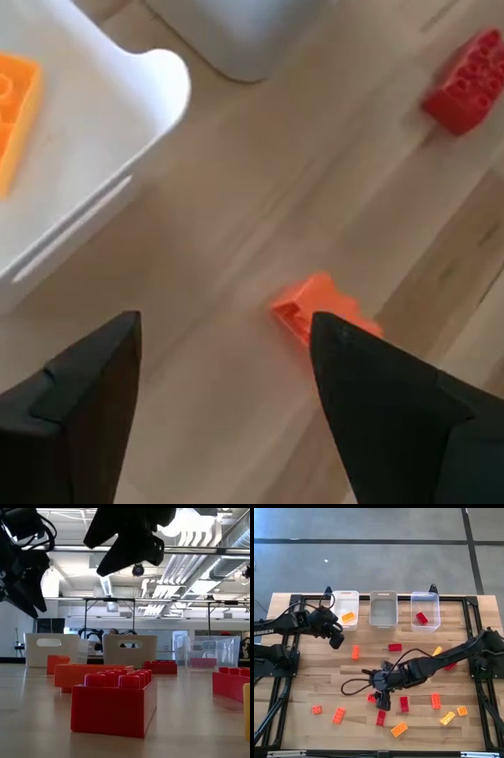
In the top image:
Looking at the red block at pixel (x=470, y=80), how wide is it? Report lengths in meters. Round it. ~0.03 m
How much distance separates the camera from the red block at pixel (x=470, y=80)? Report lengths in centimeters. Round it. ~27 cm
